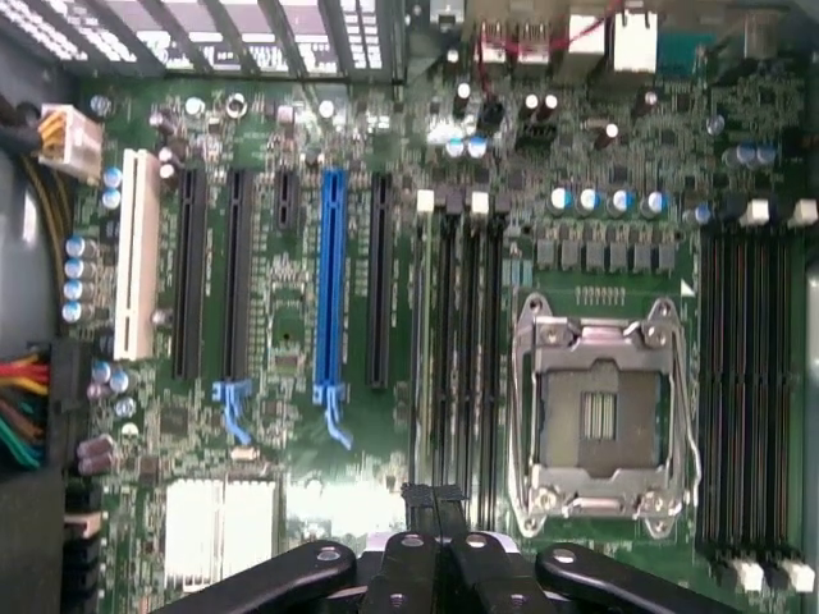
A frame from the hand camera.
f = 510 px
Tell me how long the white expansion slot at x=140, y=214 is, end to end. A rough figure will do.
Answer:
9cm
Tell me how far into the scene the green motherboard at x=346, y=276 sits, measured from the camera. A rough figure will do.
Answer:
22cm
